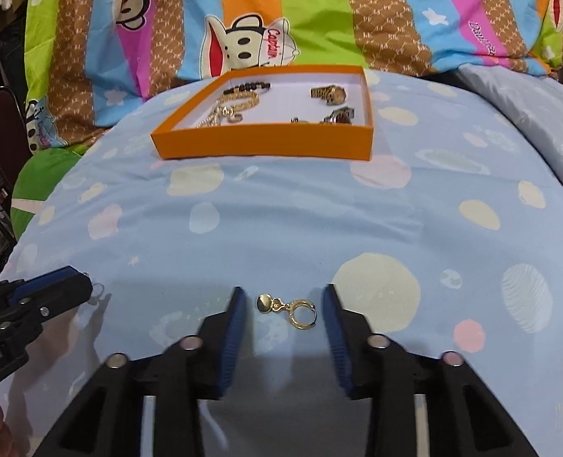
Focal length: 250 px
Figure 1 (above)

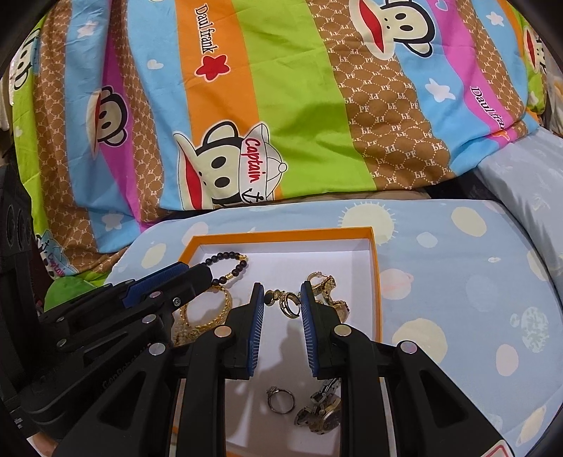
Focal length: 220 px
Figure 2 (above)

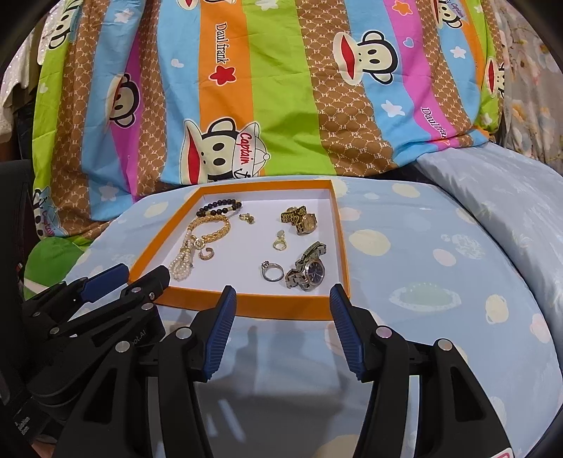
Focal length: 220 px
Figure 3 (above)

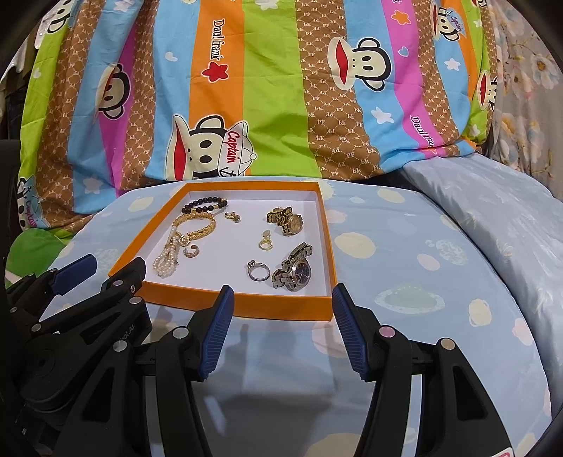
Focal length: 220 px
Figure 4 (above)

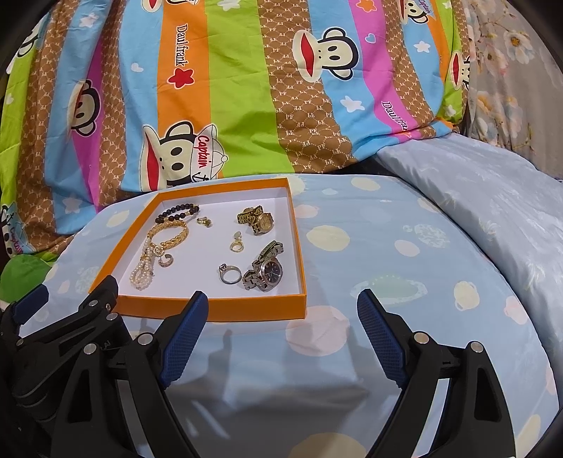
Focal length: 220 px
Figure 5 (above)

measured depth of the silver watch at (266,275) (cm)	18.5
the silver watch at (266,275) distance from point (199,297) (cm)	9.0
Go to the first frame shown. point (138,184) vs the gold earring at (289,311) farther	point (138,184)
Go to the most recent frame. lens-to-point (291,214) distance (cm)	24.6
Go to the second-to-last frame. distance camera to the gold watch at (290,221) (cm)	25.0
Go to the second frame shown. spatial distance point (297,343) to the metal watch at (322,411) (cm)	6.3
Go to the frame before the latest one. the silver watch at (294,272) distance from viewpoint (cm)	18.7
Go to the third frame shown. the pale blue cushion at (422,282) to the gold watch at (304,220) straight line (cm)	14.6
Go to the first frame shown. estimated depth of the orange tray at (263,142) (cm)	20.4
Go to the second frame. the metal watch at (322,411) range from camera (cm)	10.4
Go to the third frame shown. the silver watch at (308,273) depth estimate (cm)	18.6
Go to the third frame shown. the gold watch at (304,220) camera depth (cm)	25.0
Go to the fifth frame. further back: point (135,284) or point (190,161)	point (190,161)
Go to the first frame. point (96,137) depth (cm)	49.3
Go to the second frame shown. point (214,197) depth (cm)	37.5
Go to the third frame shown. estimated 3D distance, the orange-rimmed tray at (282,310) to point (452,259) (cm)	19.5
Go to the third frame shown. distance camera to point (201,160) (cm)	45.6
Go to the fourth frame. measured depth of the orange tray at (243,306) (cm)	15.5
